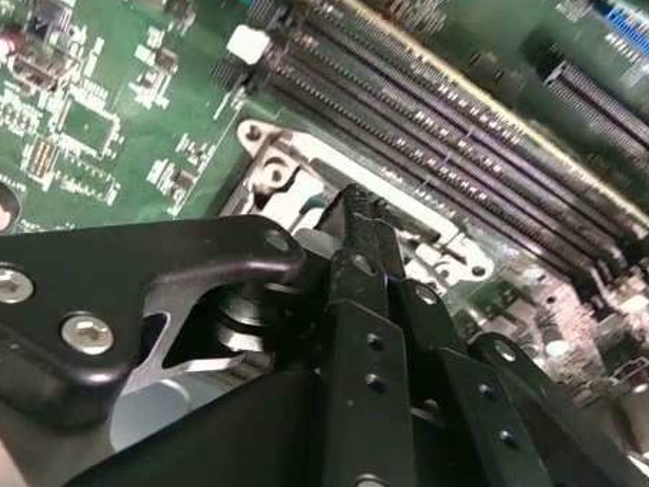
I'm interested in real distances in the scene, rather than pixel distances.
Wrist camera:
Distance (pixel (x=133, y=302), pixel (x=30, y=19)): 117 mm.
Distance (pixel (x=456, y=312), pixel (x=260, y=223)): 125 mm.
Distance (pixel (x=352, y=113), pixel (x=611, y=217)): 92 mm.
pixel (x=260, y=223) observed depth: 114 mm.
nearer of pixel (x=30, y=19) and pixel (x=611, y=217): Pixel (x=30, y=19).
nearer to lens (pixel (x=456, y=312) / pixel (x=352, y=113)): Pixel (x=352, y=113).
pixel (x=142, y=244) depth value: 90 mm.
